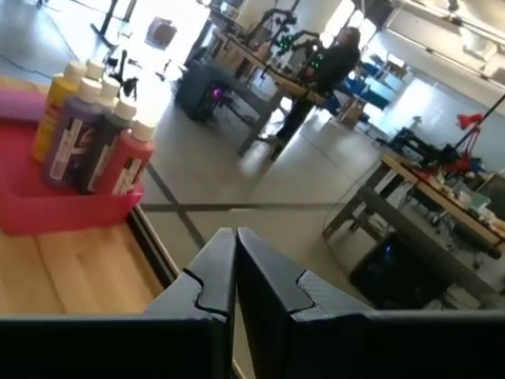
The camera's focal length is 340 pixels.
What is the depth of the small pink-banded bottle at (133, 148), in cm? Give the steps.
Physical size: about 11.0 cm
Edges: (113, 194), (146, 121)
Size in pixels = sqrt((146 - 113)^2 + (194 - 121)^2) = 80 px
Depth = focal length * physical size / size in pixels = 340 * 11.0 / 80 = 46.8 cm
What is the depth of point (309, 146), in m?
4.930
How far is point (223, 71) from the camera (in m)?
3.519
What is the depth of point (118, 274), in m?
0.438
